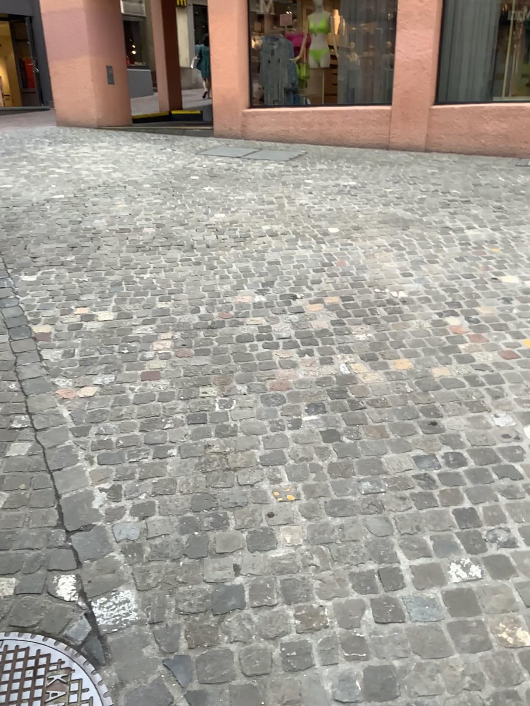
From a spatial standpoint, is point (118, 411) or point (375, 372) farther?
point (375, 372)

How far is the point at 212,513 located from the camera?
2.06 m

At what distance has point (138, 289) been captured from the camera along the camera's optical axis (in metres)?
3.91

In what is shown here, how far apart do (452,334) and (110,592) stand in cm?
221

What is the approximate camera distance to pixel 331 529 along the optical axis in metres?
1.97

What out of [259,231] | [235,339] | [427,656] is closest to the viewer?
[427,656]

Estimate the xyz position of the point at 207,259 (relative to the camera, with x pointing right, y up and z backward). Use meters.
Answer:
(-0.42, 0.64, -4.38)

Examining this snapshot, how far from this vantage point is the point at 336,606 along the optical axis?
170 centimetres

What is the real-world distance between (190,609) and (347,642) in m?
0.46

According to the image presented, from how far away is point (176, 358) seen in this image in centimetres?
306

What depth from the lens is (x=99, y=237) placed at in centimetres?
490

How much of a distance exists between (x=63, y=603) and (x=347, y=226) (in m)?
3.93

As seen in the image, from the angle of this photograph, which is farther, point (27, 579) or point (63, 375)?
point (63, 375)

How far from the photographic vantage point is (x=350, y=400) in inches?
104

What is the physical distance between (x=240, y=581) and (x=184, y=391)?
44.9 inches

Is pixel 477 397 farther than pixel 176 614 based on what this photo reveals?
Yes

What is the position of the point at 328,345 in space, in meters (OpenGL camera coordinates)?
(0.35, 0.00, -3.13)

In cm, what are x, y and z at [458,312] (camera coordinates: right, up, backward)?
(114, 20, -344)

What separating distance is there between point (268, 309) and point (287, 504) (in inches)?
66.4

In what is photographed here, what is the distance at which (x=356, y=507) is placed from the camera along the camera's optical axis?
2.06m

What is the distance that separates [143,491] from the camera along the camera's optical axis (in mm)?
2168

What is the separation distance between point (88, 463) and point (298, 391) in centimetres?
98

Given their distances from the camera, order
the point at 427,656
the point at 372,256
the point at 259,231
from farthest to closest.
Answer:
the point at 259,231 > the point at 372,256 > the point at 427,656
